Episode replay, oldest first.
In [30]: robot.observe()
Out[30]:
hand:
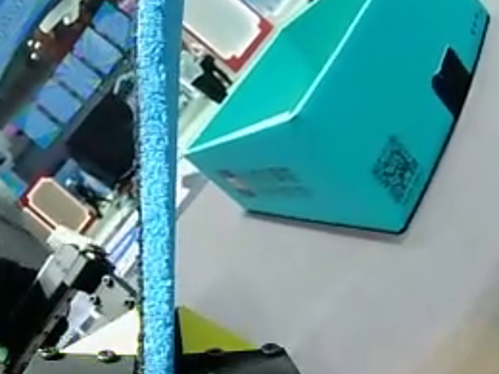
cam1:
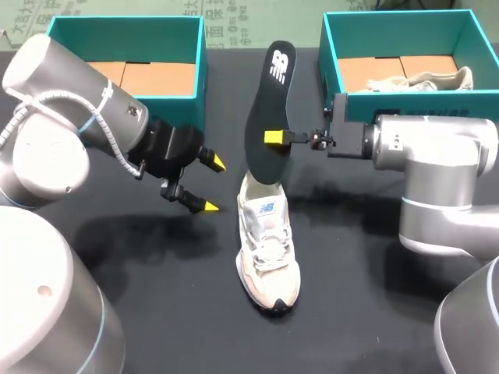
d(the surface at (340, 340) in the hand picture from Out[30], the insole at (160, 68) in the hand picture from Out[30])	28.5 centimeters
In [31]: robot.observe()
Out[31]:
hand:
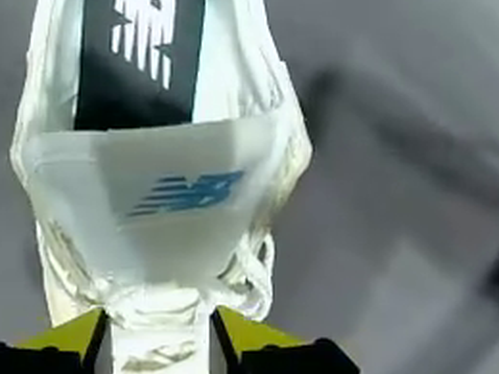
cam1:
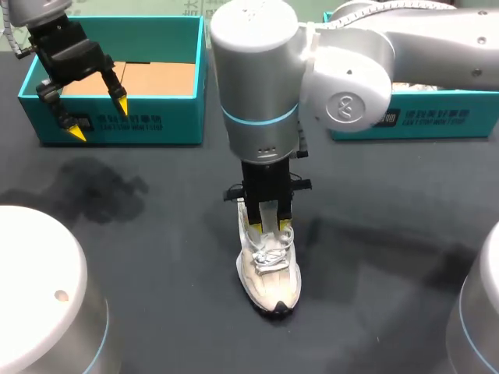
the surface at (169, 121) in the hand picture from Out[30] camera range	6.9 centimeters
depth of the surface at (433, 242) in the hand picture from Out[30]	29.2 centimeters
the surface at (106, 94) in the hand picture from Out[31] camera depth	17.9 centimeters
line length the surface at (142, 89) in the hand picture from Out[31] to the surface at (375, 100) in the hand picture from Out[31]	15.6 centimeters
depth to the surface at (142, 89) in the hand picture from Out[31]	18.1 centimeters
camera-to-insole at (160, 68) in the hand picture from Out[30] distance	6.6 centimeters
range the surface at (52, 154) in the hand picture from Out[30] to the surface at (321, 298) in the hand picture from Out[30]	774.2 centimeters
